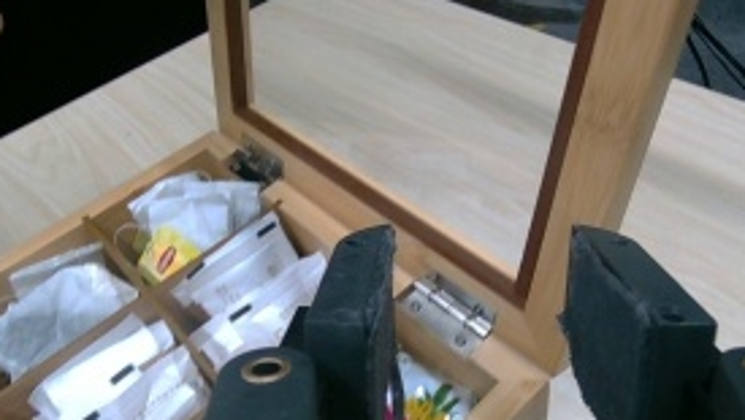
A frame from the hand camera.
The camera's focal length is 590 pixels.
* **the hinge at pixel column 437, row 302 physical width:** 2cm.
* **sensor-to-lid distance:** 20cm.
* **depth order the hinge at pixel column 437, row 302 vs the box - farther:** The box.
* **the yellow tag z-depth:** 28cm.
